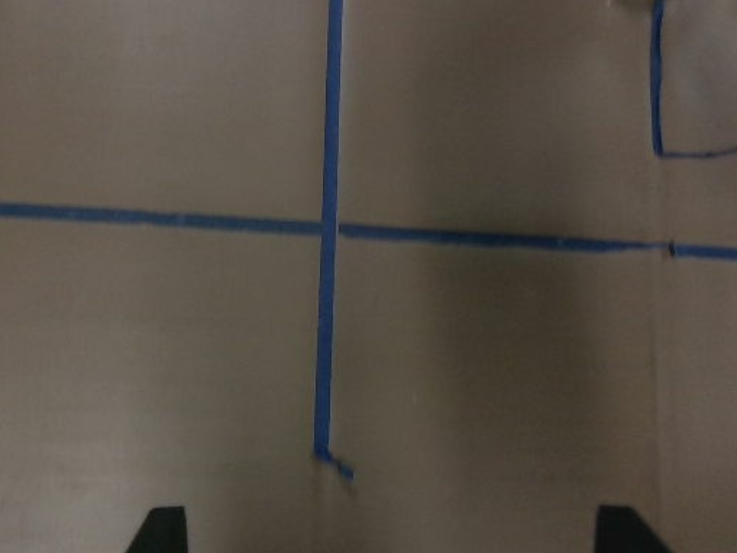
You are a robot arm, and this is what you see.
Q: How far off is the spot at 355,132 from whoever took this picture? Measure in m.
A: I'd estimate 0.47 m.
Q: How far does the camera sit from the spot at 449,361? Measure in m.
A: Estimated at 0.46 m.
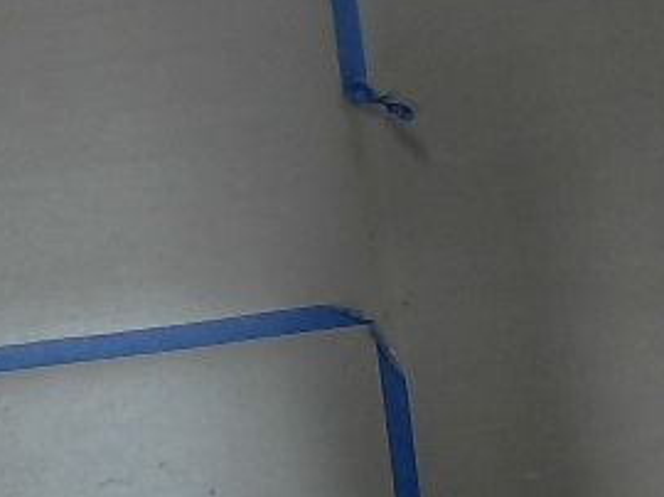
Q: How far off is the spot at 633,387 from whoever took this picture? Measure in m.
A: I'd estimate 0.46 m.
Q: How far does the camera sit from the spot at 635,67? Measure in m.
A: Estimated at 0.45 m.
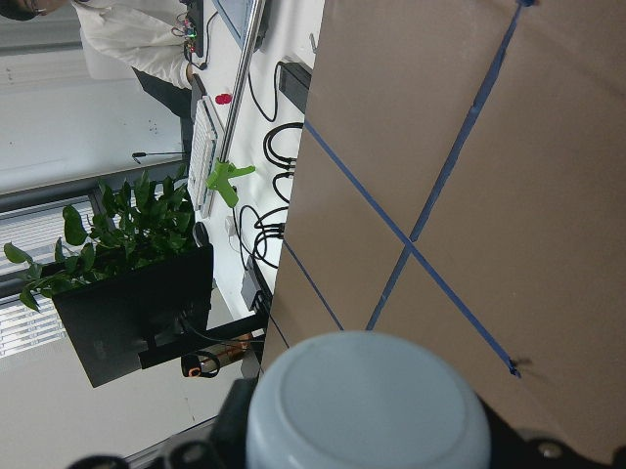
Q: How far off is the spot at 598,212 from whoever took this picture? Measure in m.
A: I'd estimate 0.31 m.
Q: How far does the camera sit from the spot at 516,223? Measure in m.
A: Estimated at 0.36 m.
